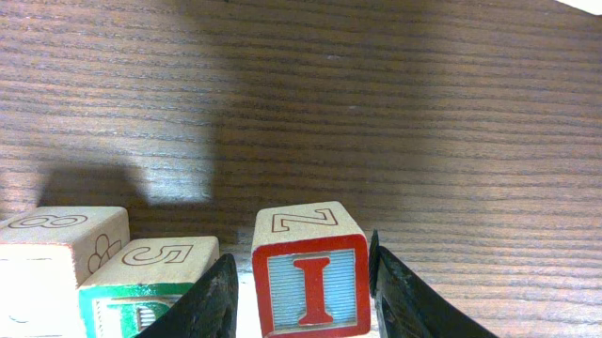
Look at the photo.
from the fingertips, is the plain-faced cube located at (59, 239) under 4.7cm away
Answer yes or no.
no

